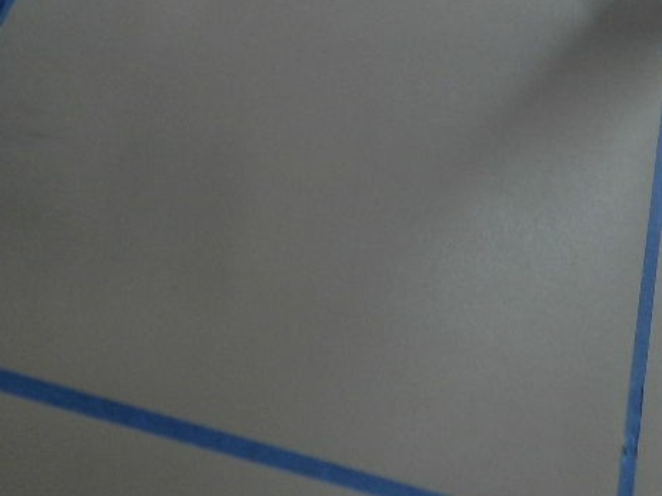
the spot at 384,288–the spot at 112,42 distance (meters) = 0.197
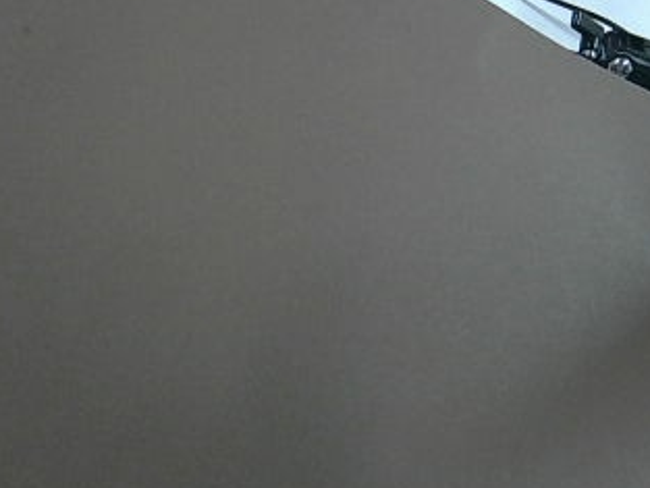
the spot at 453,322–the spot at 572,426 distance (meters) = 0.043
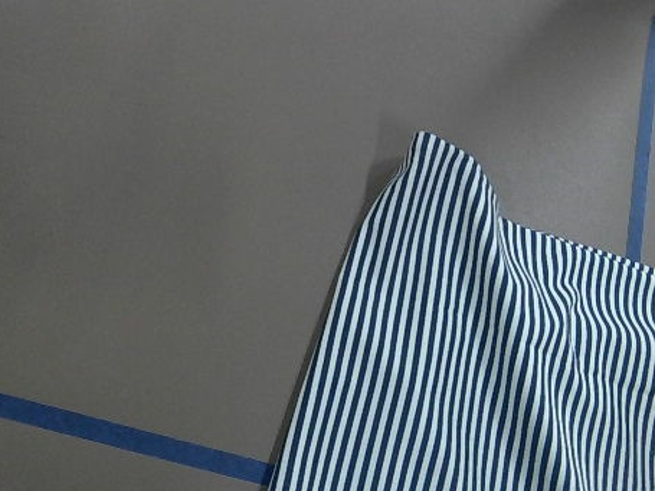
the spot at 615,356–the spot at 251,359 distance (meters) = 0.199
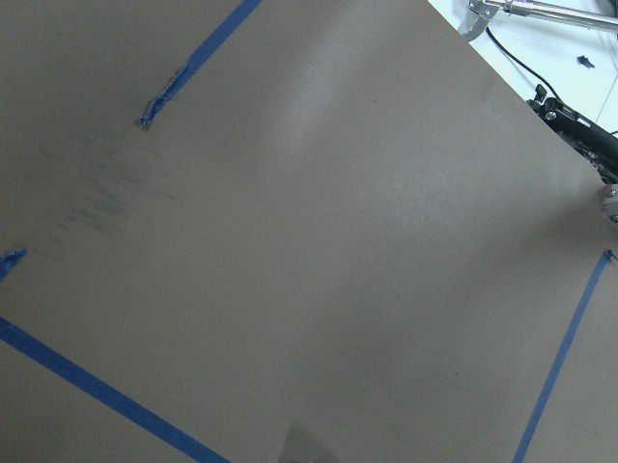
the spot at 189,109–the spot at 544,292 distance (meters) = 0.342
